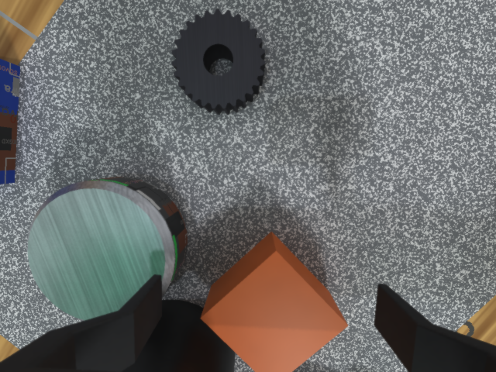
Which way is the gear from the fingertips, left or right, and how far? A rough figure will do. Say it as you would aloud. Answer: three centimetres left
Give the along-axis distance from the fingertip plane to pixel (18,127). A rough figure will do. Say it as you would aloud. Answer: five centimetres
Could you say whether the can or the block at (272,309) is closer to the end effector tips? Answer: the block
Please state the horizontal and vertical adjustment that aligns the gripper's axis with pixel (349,96). A rough figure will do. Say it as you would aloud. Answer: five centimetres right / eleven centimetres up
sideways offset pixel (410,190) vs gripper
A rough figure will do. Say it as you would aloud. Answer: ten centimetres right
